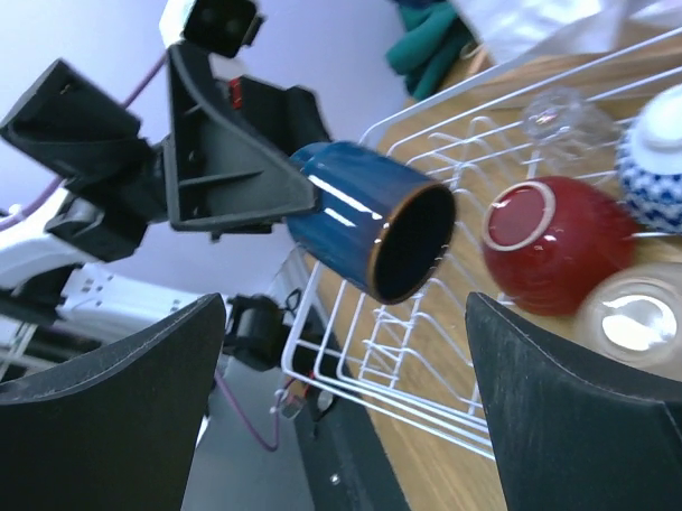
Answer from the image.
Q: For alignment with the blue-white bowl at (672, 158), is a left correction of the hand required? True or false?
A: false
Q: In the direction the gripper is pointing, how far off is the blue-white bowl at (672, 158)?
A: 0.135 m
